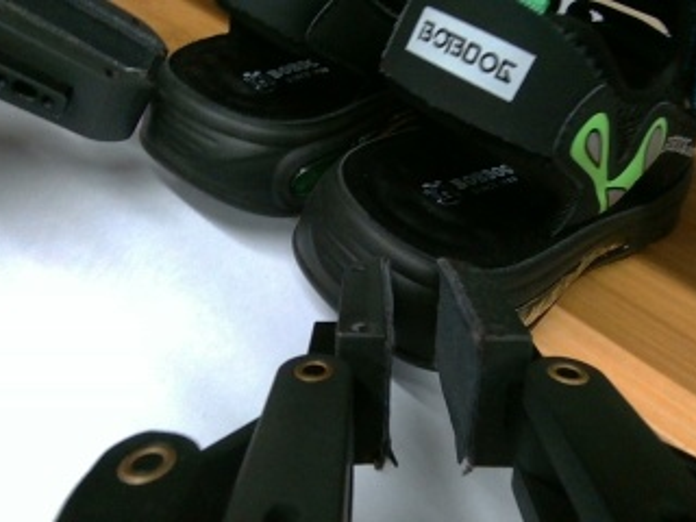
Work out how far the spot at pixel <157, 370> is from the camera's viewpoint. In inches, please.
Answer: 5.4 in
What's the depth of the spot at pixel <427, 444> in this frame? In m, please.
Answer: 0.130 m
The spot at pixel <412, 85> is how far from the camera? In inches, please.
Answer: 4.3 in
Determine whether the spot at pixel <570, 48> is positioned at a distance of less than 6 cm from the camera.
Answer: no
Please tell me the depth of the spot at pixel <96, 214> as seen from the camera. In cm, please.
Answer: 17.2 cm
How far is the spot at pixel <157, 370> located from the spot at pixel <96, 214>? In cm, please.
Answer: 6.9 cm
